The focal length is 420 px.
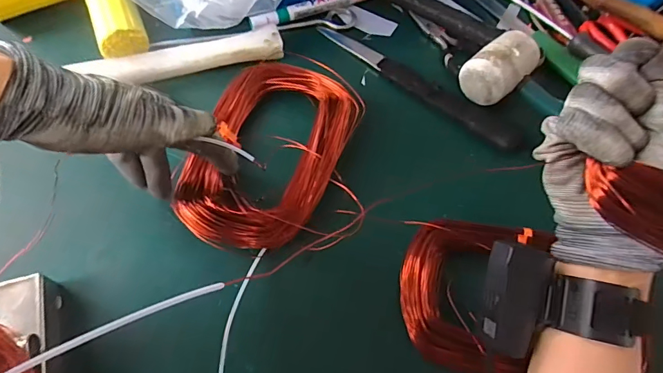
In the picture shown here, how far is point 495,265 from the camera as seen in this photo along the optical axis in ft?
0.884

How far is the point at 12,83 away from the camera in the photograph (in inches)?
8.14

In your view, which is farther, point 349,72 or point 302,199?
point 349,72

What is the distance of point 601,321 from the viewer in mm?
252

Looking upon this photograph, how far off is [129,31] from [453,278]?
365 mm

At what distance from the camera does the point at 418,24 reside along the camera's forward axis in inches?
18.30

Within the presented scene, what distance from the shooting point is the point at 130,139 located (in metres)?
0.253

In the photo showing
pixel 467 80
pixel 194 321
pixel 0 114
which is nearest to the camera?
pixel 0 114

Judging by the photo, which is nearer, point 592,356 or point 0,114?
point 0,114

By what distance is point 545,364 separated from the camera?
0.268 metres

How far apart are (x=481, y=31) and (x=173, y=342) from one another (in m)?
0.412

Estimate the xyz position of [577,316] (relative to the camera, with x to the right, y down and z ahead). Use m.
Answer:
(0.151, 0.080, 0.259)

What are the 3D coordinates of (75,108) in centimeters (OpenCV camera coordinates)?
(-14.0, -4.3, 23.1)

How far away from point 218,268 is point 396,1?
34.8 cm

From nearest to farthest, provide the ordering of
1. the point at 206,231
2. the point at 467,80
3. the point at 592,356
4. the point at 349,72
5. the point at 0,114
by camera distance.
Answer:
the point at 0,114 → the point at 592,356 → the point at 206,231 → the point at 467,80 → the point at 349,72

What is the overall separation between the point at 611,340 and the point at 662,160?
10.9 cm

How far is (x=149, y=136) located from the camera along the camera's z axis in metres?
0.259

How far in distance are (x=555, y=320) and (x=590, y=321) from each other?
19mm

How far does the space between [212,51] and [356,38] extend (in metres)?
0.154

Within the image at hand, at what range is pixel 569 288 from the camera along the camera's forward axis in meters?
0.267

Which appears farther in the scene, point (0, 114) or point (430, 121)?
point (430, 121)

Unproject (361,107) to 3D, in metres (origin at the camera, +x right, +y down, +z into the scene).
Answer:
(0.026, -0.069, 0.367)

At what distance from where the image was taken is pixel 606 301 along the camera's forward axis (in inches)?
9.98
